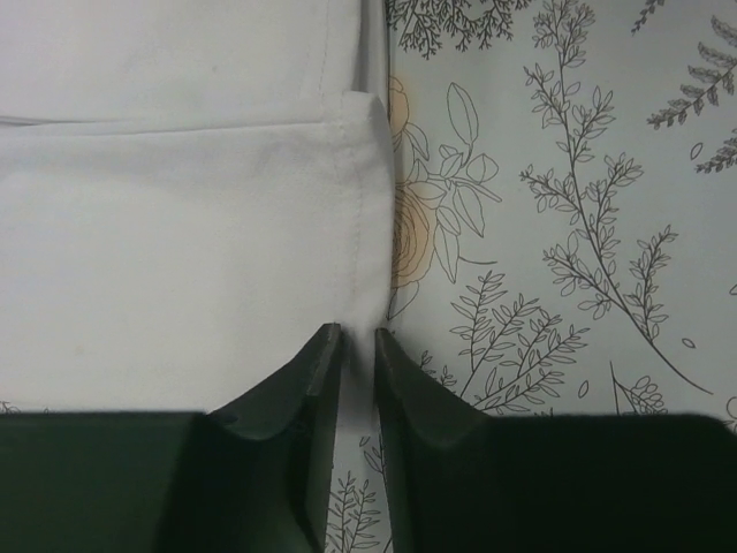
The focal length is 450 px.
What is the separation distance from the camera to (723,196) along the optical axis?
0.436ft

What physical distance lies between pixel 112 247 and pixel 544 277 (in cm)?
15.5

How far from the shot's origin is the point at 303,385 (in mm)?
93

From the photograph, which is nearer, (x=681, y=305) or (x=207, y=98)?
(x=681, y=305)

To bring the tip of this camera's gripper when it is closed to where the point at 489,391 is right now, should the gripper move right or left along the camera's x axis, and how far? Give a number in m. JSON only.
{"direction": "right", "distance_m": 0.044}

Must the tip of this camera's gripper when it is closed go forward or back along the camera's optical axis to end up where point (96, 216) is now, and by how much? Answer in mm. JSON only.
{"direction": "forward", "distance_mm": 21}

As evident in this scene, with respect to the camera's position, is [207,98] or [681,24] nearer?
[681,24]

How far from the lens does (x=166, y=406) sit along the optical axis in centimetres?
16.9

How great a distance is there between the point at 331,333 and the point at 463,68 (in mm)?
94

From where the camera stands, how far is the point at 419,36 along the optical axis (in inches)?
5.77

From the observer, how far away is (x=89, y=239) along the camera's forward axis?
0.171 m

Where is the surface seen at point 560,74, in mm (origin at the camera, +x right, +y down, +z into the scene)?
(63, -64, 139)

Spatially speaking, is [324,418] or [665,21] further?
[665,21]

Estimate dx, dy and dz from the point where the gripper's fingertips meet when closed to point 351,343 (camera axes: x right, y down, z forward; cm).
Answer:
(-0.1, 0.3, 0.3)

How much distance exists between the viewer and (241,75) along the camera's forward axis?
158 mm

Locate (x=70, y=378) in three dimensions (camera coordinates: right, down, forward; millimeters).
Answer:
(-113, 38, 175)

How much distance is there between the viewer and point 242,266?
16.0 cm

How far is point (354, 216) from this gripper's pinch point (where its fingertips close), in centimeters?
3.9

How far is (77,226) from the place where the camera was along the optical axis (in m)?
0.172

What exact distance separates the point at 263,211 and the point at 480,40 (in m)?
0.090

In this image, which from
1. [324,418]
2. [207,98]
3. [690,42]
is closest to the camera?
[324,418]

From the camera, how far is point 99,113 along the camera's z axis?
168mm

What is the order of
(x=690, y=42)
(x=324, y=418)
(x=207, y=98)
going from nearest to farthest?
(x=324, y=418) → (x=690, y=42) → (x=207, y=98)

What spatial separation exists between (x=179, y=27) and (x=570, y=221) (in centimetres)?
15.2

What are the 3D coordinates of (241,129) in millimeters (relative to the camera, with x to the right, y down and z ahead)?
(-40, -51, 153)

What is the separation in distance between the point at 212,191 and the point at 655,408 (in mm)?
163

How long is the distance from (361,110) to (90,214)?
11.2cm
